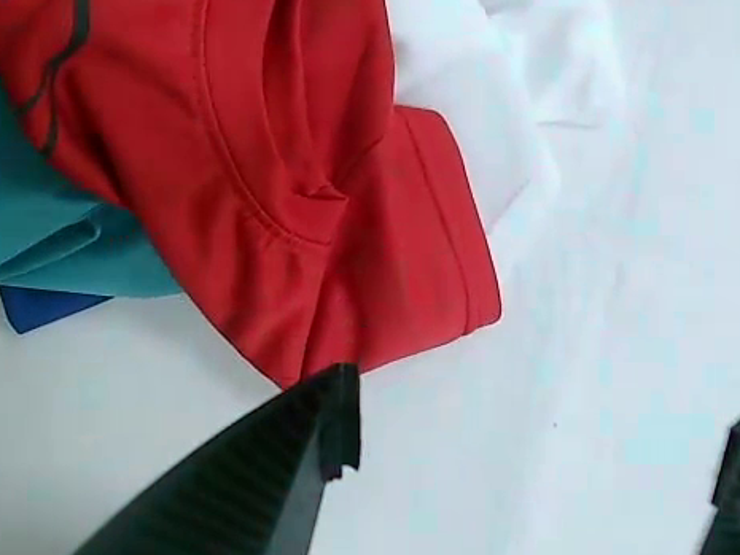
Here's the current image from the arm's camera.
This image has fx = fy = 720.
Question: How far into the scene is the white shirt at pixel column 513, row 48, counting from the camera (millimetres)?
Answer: It's about 295 millimetres away.

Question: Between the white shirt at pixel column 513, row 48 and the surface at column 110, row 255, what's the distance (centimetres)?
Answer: Just about 18 centimetres.

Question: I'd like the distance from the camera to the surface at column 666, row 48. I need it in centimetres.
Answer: It's 30 centimetres away.

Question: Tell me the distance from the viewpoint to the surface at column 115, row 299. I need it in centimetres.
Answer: Looks like 28 centimetres.

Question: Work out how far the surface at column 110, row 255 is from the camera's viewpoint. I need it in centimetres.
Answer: I'd say 26 centimetres.

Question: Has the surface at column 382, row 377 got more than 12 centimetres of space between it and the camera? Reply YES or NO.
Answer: YES

